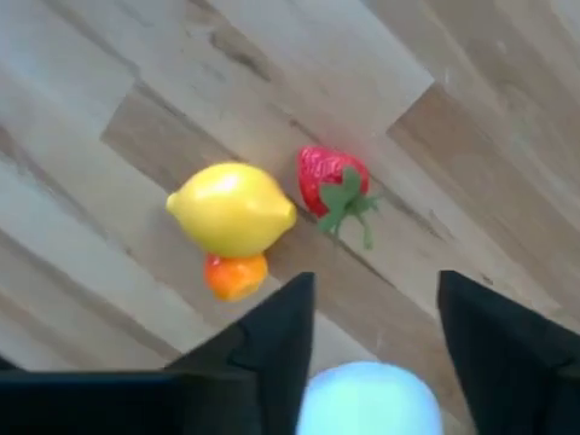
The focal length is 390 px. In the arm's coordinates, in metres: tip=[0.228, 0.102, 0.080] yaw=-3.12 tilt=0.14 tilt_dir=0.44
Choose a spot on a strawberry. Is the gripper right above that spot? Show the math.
Strawberry: at (332, 181)
Spot straight below the gripper: (394, 181)
Error right in the picture ~ -0.026 m
Error up in the picture ~ 0.009 m
Picture right, in the arm's axes = (cos(yaw), sin(yaw)) = (cos(-3.12), sin(-3.12)) = (-1.000, -0.022)
Picture up, in the arm's axes = (-sin(yaw), cos(yaw)) = (0.022, -1.000)
Move = error right * picture right + error up * picture up = -0.026 * (-1.000, -0.022) + 0.009 * (0.022, -1.000) = (0.026, -0.008) m
New position = tip + move = (0.228, 0.102) + (0.026, -0.008) = (0.254, 0.094) m
Distance to move = sqrt(0.026**2 + (-0.008)**2) = 0.027 m
Lined up (within 0.02 m)? 0.027 >= 0.02, so no
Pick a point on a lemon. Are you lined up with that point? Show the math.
Lemon: at (232, 208)
Spot straight below the gripper: (394, 181)
Error right in the picture ~ -0.068 m
Error up in the picture ~ -0.002 m
Picture right, in the arm's axes = (cos(yaw), sin(yaw)) = (cos(-3.12), sin(-3.12)) = (-1.000, -0.022)
Picture up, in the arm's axes = (-sin(yaw), cos(yaw)) = (0.022, -1.000)
Move = error right * picture right + error up * picture up = -0.068 * (-1.000, -0.022) + (-0.002) * (0.022, -1.000) = (0.068, 0.003) m
New position = tip + move = (0.228, 0.102) + (0.068, 0.003) = (0.296, 0.105) m
Distance to move = sqrt(0.068**2 + 0.003**2) = 0.068 m
Lined up (within 0.02 m)? 0.068 >= 0.02, so no
